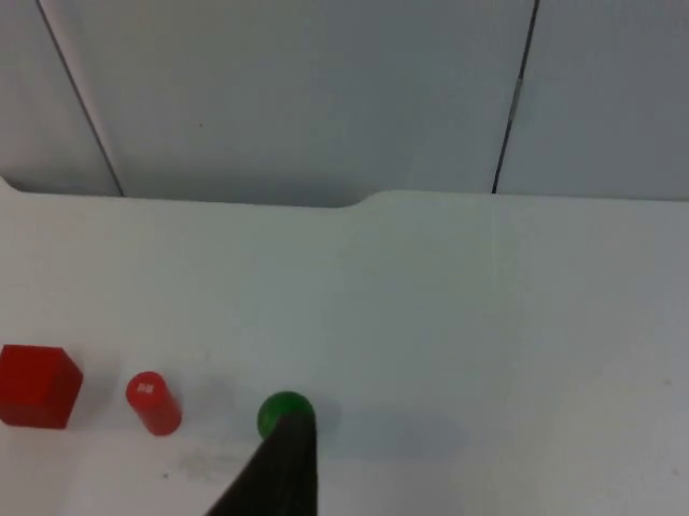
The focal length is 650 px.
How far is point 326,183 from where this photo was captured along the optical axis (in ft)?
2.27

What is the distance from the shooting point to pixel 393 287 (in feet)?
2.02

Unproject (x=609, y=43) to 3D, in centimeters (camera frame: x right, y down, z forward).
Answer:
(21.4, -18.7, 53.1)

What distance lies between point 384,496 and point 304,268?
0.23 meters

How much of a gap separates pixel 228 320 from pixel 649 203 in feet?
1.45

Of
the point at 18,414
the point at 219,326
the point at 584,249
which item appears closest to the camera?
the point at 18,414

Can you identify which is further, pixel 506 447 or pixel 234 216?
pixel 234 216

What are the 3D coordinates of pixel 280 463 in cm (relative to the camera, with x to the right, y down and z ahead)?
(-0.9, 2.7, 9.3)

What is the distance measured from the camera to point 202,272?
2.061ft

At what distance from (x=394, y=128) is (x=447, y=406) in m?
0.26

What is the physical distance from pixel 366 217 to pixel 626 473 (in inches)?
12.95

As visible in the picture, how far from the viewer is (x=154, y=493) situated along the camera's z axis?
1.647ft

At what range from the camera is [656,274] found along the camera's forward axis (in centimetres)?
62.4

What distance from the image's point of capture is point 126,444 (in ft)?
1.72

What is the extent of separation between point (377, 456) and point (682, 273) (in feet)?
1.12

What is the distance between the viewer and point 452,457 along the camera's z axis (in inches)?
20.38

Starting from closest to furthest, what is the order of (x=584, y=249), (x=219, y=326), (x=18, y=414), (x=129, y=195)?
1. (x=18, y=414)
2. (x=219, y=326)
3. (x=584, y=249)
4. (x=129, y=195)

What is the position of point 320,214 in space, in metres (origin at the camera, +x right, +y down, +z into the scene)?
(-0.024, -0.064, 0.673)

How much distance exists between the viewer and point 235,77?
0.58 meters

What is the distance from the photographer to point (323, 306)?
60.3cm

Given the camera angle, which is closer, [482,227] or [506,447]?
[506,447]

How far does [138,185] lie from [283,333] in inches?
10.28

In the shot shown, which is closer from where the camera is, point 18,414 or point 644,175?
point 18,414
